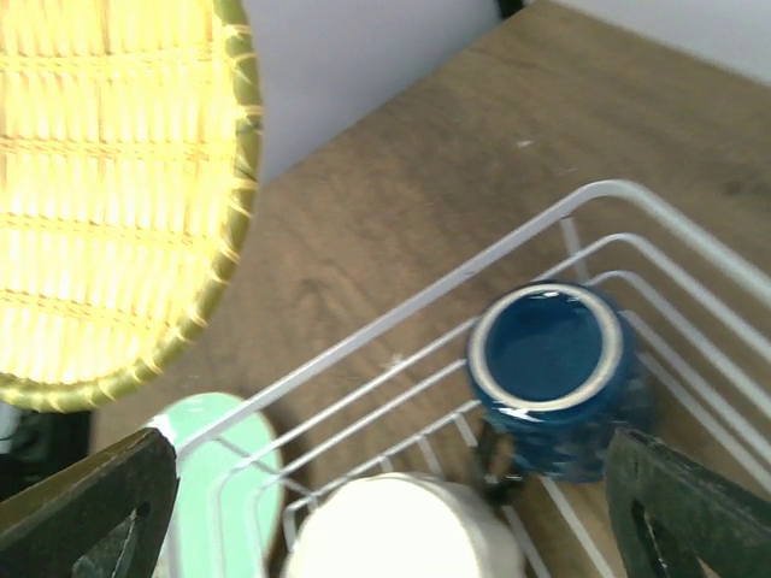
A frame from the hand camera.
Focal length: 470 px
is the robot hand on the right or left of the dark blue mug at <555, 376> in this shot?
left

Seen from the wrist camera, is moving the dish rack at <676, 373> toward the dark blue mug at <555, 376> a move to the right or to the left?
left

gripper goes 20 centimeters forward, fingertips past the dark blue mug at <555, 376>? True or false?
True.

